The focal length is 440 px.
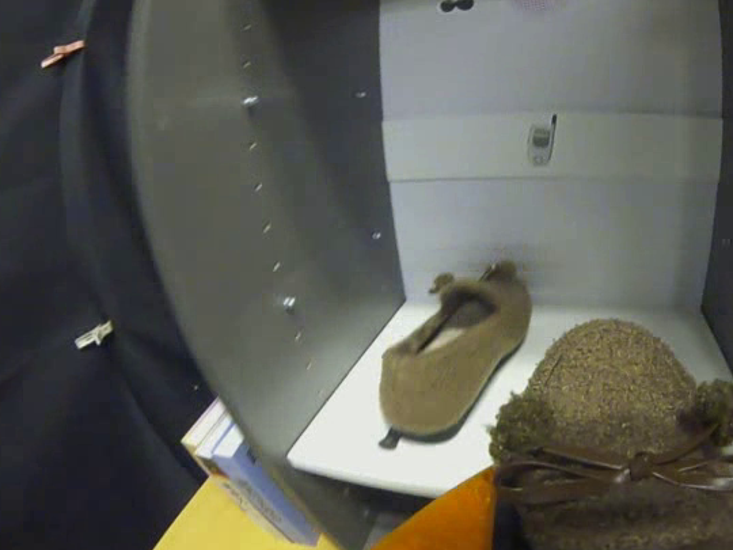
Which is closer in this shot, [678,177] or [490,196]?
[678,177]

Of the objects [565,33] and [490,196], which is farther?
[490,196]

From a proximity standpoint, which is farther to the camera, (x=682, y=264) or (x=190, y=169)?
(x=682, y=264)

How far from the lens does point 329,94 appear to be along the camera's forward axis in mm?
357

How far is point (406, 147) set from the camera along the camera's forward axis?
0.449 metres

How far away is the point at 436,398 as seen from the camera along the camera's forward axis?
0.289 metres

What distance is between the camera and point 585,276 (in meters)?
0.425

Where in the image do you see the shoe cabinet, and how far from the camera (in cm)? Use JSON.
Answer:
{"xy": [238, 179], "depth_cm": 27.8}

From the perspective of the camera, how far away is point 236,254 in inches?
11.10

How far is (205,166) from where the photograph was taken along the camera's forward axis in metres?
0.250

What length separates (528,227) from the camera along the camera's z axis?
42.9cm

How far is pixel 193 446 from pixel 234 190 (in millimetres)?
358

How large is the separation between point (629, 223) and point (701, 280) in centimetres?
11.1

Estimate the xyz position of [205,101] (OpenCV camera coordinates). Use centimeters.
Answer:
(-10.7, -11.4, 23.9)

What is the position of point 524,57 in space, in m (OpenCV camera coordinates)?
(0.131, -0.240, 0.359)

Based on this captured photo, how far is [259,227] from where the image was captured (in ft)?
0.985

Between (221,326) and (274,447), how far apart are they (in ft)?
0.366

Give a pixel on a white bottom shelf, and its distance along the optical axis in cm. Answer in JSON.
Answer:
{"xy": [348, 437], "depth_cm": 31.3}

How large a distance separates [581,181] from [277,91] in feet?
0.960
